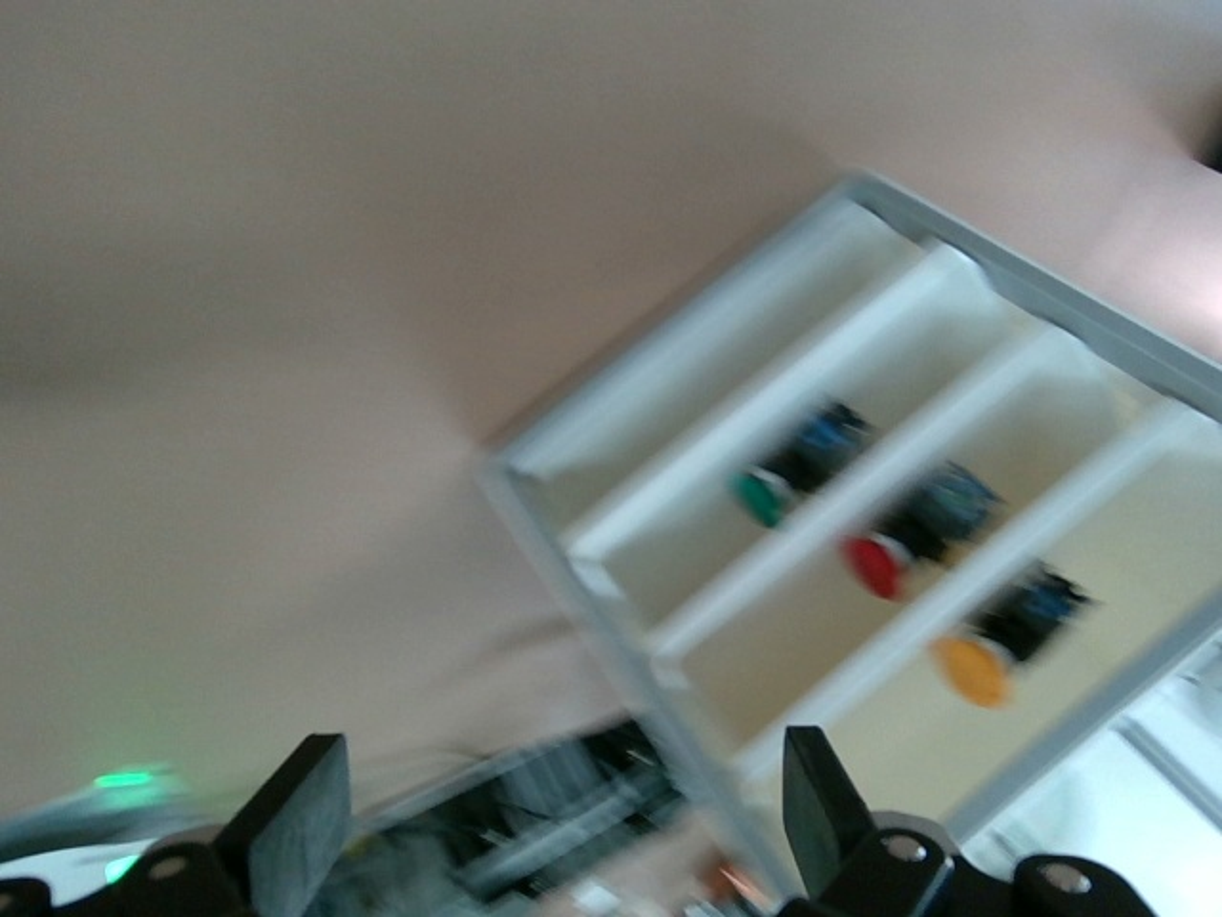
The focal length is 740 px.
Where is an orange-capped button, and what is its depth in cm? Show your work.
Location: (976, 661)
Edge pixels: (953, 690), (990, 646)
Span in pixels = sqrt((990 - 953)^2 + (690 - 646)^2) = 57 px
Physical span: about 2.9 cm
Distance = focal length * physical span / span in pixels = 740 * 2.9 / 57 = 37.6 cm
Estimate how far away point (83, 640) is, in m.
0.37
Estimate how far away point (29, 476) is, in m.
0.30
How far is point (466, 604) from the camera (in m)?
0.53
